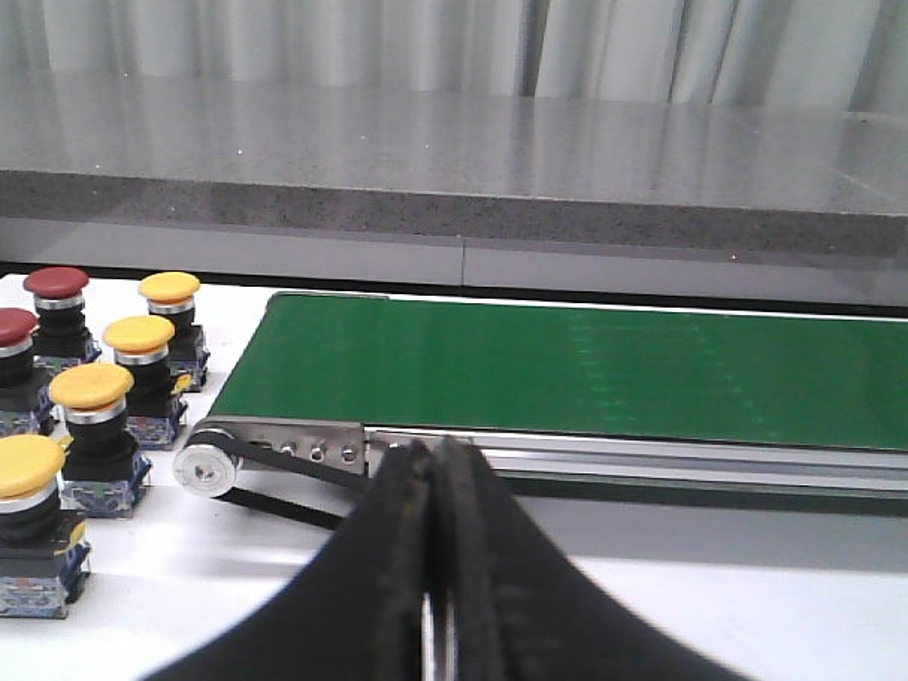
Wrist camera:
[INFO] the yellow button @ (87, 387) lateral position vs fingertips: 16.5 centimetres left.
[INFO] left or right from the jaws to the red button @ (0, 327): Left.
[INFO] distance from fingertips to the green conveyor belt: 29.5 centimetres.
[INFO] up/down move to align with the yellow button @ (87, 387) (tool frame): 8.2 centimetres down.
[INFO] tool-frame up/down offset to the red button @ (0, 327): 7.3 centimetres down.
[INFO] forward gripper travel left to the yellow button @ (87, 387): 23.5 centimetres.
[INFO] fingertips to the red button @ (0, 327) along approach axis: 29.3 centimetres.
